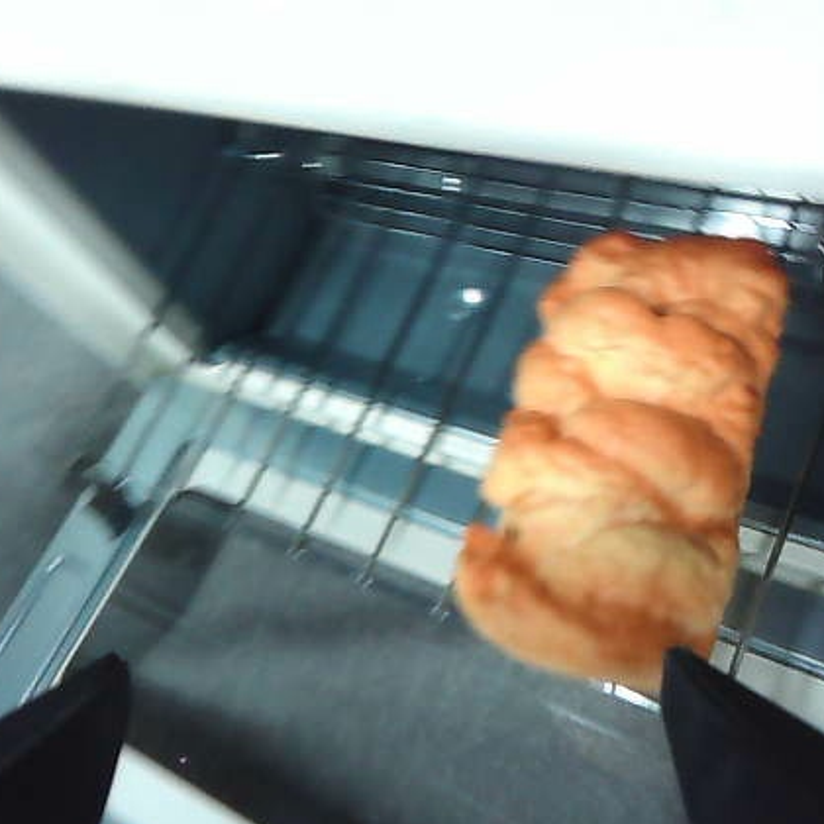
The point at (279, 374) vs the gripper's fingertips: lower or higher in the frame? The point at (279, 374) is higher in the frame.
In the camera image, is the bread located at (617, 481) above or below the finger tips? In the camera image, the bread located at (617, 481) is above the finger tips.
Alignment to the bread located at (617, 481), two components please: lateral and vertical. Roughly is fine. Slide 2 in right and 0 in up.
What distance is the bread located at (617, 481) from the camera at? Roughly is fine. Close to 7 in.
